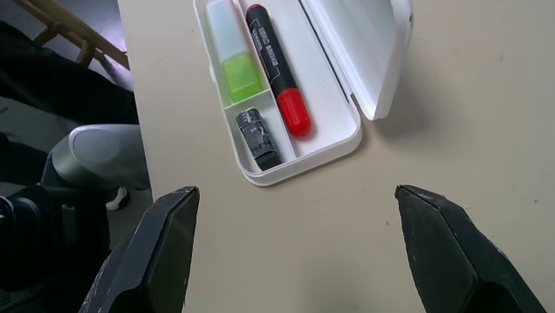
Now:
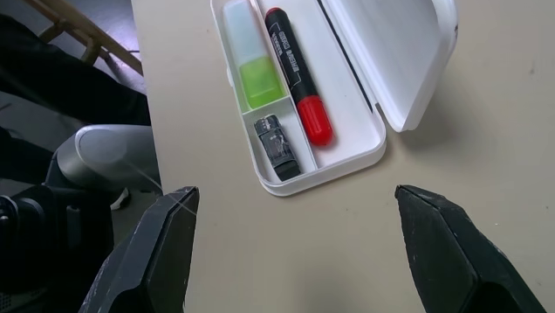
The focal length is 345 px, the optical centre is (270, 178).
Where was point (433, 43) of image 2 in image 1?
[392, 33]
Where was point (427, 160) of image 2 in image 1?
[401, 147]
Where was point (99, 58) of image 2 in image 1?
[93, 59]
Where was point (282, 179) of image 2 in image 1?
[263, 169]
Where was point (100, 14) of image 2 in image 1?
[94, 16]
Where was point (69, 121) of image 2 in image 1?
[65, 123]
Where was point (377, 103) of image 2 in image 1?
[352, 93]
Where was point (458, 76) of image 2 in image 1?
[431, 65]
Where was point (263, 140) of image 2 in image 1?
[245, 132]
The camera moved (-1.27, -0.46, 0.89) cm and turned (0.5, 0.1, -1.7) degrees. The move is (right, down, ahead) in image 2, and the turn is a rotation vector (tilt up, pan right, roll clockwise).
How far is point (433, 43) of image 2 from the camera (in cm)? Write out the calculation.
Same point in image 1: (392, 33)
Lens distortion: small
With the camera's turn undone = (392, 33) rotated by (-0.5, -0.1, 1.7) degrees = (395, 40)
Shift in x = 395 - 433 = -38 px
Pixels from centre = 395 - 270 = 125 px
Depth = (focal length * move right - pixels from centre * move ahead) / shift = (345 * (-1.27) - 125 * 0.89) / (-38) = (-438.15 - 111.25) / (-38) = -549.4 / (-38) = 14.5 cm
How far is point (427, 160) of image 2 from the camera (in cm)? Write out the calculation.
Same point in image 1: (401, 147)
Lens distortion: small
With the camera's turn undone = (401, 147) rotated by (-0.5, -0.1, 1.7) degrees = (401, 154)
Shift in x = 401 - 427 = -26 px
Pixels from centre = 401 - 270 = 131 px
Depth = (focal length * move right - pixels from centre * move ahead) / shift = (345 * (-1.27) - 131 * 0.89) / (-26) = (-438.15 - 116.59) / (-26) = -554.74 / (-26) = 21.3 cm
